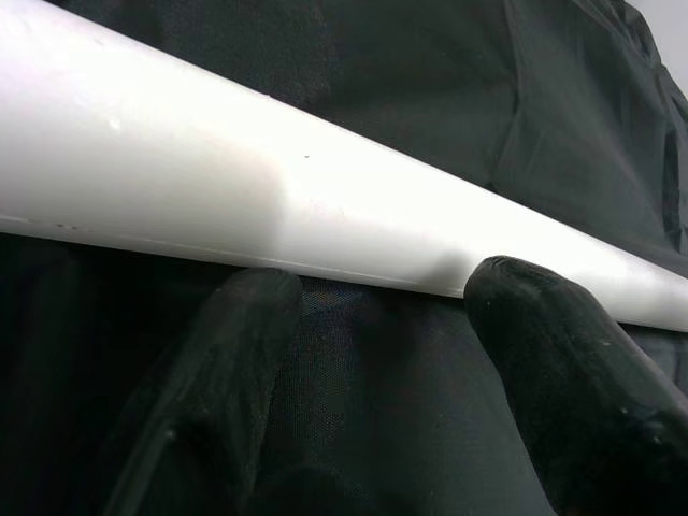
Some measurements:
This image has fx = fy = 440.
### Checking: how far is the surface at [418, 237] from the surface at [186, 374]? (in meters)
0.062

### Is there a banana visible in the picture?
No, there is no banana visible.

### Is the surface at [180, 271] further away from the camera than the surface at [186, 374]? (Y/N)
Y.

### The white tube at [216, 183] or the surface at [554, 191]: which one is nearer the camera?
white tube at [216, 183]

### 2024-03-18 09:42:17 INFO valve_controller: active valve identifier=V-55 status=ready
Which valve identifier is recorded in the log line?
V-55

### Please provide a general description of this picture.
A long, smooth white cylindrical object lies diagonally across dark fabric, with two black gripper fingers extending towards it from the bottom of the picture.

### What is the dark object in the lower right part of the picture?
It is a black gripper finger with a rounded tip.

